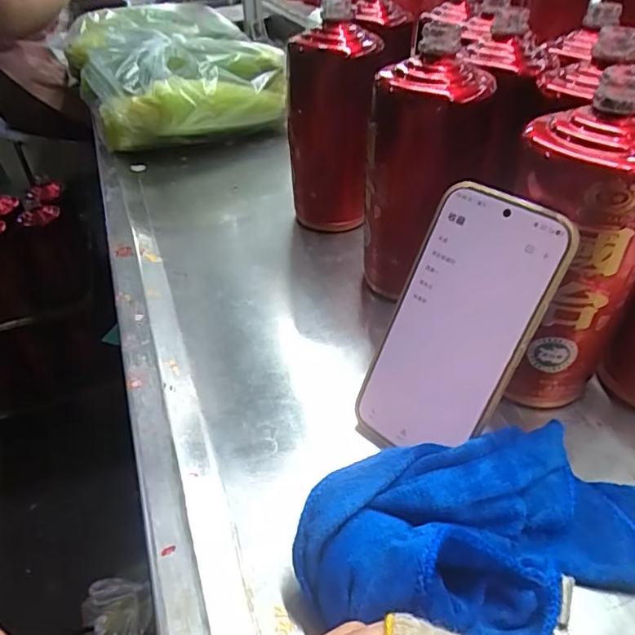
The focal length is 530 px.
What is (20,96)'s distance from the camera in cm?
117.8

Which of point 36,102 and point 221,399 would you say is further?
point 36,102

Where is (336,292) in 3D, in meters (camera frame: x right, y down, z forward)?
(0.016, -0.021, 0.453)

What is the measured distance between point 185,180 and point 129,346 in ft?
1.018

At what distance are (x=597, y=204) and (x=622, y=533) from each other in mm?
164

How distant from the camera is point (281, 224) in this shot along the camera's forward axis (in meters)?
0.586

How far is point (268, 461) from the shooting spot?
1.071 ft

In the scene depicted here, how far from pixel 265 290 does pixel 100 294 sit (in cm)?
68.0

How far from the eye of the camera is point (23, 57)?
102.9 cm

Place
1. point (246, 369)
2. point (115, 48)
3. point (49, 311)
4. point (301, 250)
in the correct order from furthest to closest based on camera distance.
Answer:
1. point (49, 311)
2. point (115, 48)
3. point (301, 250)
4. point (246, 369)

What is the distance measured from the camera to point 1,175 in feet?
5.942

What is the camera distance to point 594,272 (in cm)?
27.2

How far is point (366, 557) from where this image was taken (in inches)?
9.36

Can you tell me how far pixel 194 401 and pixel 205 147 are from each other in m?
0.431

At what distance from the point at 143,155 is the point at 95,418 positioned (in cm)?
66.6

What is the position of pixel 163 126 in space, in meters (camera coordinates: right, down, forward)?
(-0.183, -0.227, 0.635)

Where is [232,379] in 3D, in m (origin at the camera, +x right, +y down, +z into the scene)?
(-0.061, 0.044, 0.380)

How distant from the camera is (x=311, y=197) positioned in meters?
0.520

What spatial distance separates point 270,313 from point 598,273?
0.244m

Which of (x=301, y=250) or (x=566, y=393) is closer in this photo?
(x=566, y=393)

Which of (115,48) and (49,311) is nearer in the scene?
(115,48)

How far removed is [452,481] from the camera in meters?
0.261

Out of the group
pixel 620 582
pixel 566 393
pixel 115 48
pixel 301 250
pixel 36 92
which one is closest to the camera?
pixel 620 582
